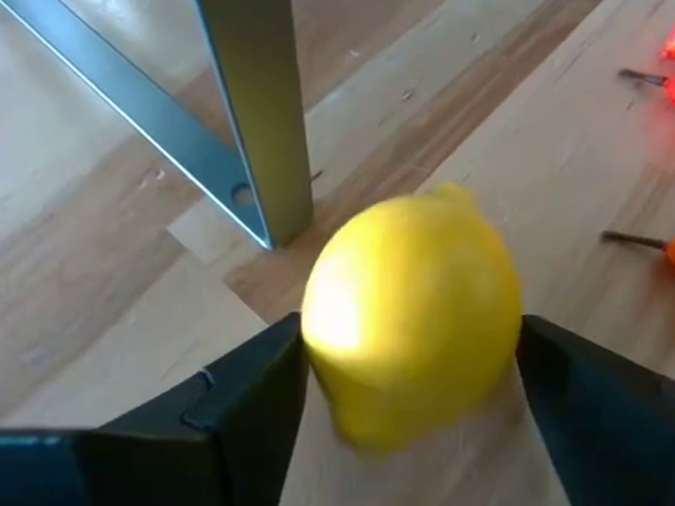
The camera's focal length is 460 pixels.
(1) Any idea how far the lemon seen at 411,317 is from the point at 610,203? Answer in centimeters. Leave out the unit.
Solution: 9.0
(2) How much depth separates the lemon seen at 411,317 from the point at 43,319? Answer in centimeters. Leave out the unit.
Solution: 4.2
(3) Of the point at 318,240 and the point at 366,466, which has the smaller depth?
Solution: point at 366,466
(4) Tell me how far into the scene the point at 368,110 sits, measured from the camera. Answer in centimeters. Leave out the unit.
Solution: 14.6
